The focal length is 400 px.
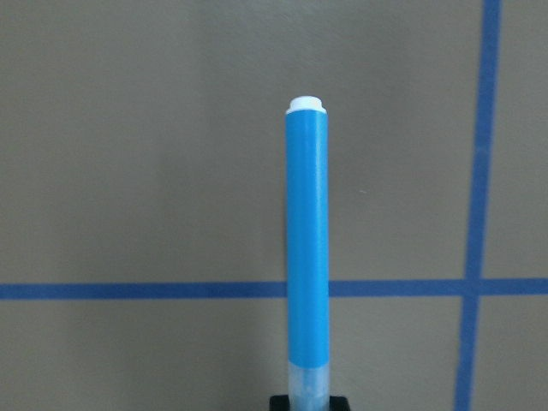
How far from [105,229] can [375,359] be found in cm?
18.0

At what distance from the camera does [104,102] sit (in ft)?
0.714

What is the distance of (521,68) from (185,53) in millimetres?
185

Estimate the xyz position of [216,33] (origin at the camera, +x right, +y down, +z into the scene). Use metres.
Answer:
(-0.031, -0.092, 0.213)

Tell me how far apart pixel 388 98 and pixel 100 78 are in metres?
0.159

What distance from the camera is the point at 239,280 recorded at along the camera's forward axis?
23.4cm

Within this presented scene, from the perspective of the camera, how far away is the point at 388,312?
0.238 metres

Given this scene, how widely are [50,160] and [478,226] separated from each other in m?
0.249

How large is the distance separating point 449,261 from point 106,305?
20.5 centimetres

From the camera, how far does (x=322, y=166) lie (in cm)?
12.1

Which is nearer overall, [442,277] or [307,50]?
[307,50]

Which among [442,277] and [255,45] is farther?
[442,277]

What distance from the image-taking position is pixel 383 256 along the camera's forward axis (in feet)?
0.764

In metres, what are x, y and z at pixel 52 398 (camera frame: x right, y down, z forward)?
(-0.137, 0.121, 0.244)

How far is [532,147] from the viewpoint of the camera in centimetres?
22.5

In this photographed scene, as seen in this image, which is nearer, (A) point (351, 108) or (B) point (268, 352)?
(A) point (351, 108)

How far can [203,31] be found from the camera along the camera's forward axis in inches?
8.39

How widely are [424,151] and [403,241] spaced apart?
5.3 centimetres

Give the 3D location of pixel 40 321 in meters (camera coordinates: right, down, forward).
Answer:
(-0.140, 0.070, 0.236)

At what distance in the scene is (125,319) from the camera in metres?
0.237

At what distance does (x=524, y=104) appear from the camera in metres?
0.221
